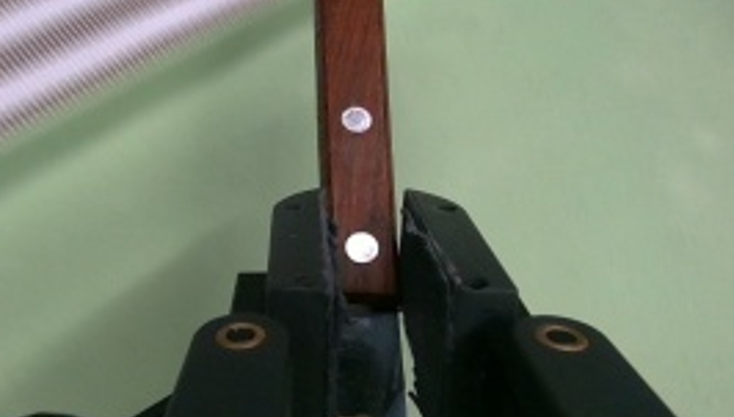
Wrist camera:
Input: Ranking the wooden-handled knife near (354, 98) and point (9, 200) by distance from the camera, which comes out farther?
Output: Point (9, 200).
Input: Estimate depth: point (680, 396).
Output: 6.4 in.
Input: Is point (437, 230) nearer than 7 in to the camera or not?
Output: Yes.
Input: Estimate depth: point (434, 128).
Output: 7.3 in.
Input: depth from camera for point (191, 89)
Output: 6.6 in.
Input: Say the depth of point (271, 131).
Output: 6.7 in.
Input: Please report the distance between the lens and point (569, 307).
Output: 6.6 in.
